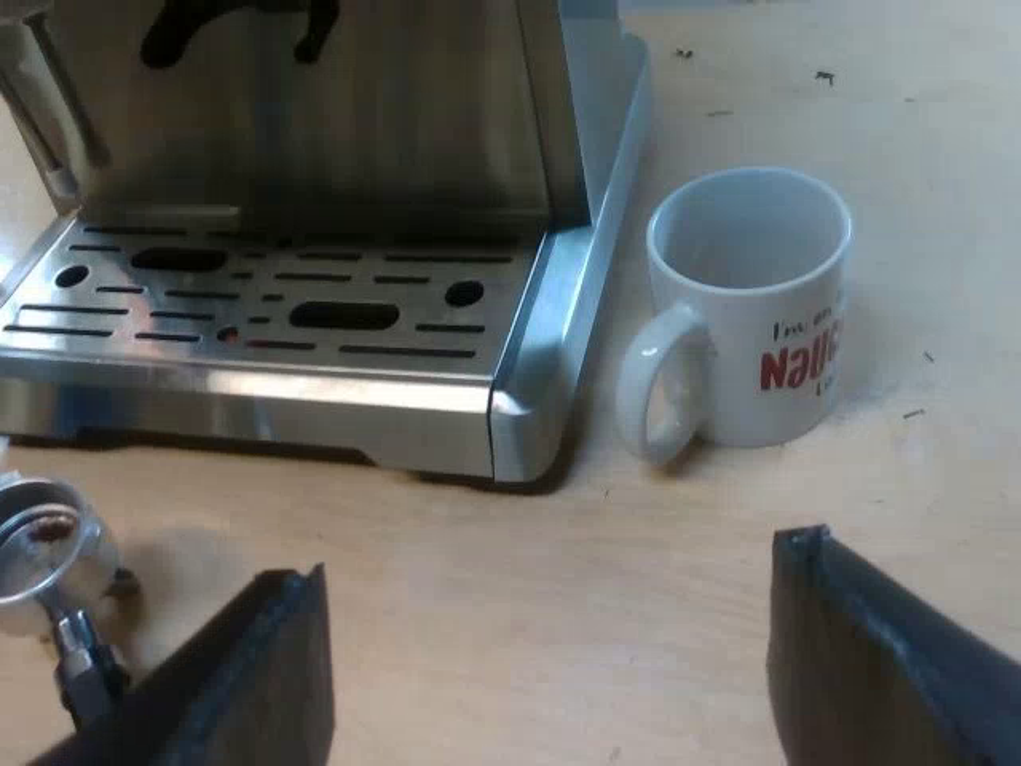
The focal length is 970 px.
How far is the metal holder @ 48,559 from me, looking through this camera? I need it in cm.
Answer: The camera is 41.0 centimeters from the metal holder @ 48,559.
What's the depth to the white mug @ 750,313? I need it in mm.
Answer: Close to 382 millimeters.
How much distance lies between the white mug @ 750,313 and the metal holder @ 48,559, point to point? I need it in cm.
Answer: approx 30.5 centimeters
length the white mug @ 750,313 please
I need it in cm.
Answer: It measures roughly 12.3 centimeters.
